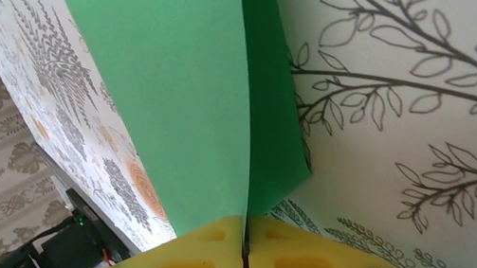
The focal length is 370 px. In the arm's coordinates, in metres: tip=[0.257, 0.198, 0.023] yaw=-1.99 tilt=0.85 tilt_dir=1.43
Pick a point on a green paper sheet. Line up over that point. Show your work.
Green paper sheet: at (172, 1)
Where the gripper would land: (284, 198)
Gap right in the picture ≈ -0.030 m
Gap up in the picture ≈ 0.050 m
Picture right, in the arm's axes = (cos(yaw), sin(yaw)) = (cos(-1.99), sin(-1.99)) = (-0.407, -0.913)
Picture up, in the arm's axes = (-sin(yaw), cos(yaw)) = (0.913, -0.407)
Move = gap right × picture right + gap up × picture up = -0.030 × (-0.407, -0.913) + 0.050 × (0.913, -0.407) = (0.058, 0.007) m
Target = tip + move = (0.257, 0.198) + (0.058, 0.007) = (0.315, 0.205) m
Distance to move = √(0.058² + 0.007²) = 0.058 m
Lined up to begin with (within 0.02 m)? 0.058 ≥ 0.02, so no
